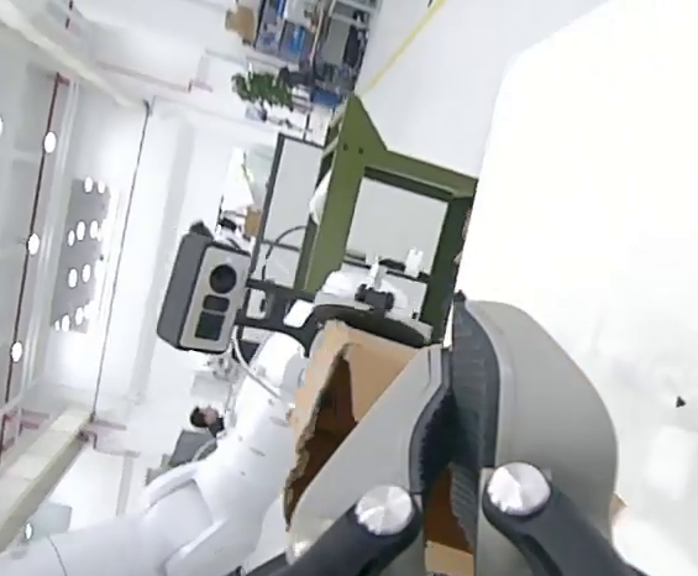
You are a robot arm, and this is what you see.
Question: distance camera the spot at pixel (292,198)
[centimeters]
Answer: It's 173 cm away.

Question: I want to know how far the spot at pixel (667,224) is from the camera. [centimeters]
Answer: About 39 cm from the camera.

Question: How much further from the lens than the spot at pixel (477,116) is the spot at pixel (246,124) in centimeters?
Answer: It's 356 cm deeper.

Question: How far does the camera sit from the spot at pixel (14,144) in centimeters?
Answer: I'd say 595 cm.

